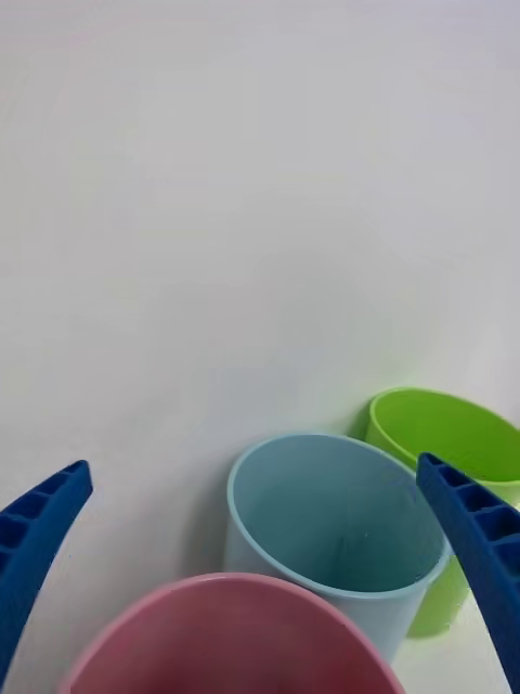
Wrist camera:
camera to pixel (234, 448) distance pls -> 374 mm
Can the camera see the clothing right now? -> nope
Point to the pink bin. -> (232, 640)
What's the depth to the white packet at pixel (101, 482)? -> I don't see any white packet in this image.
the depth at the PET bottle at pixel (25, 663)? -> I don't see the PET bottle anywhere in the frame.
